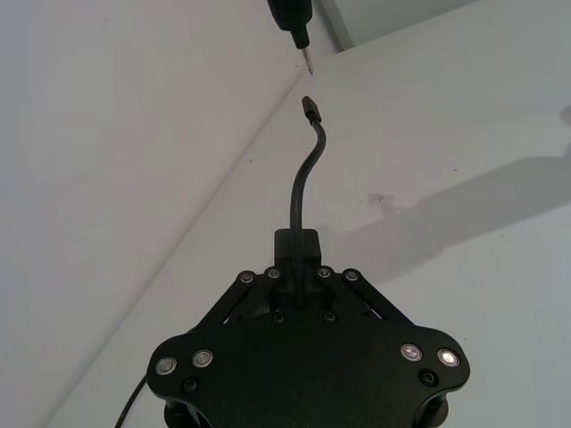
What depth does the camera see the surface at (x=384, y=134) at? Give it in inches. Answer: About 19.3 in
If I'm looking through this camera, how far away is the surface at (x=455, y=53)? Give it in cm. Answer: About 56.1 cm
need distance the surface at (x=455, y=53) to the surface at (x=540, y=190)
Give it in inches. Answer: About 13.9 in
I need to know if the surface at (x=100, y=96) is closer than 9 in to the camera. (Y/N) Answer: N
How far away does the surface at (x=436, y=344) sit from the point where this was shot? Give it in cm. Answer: About 11.2 cm
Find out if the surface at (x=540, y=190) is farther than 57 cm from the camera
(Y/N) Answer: N
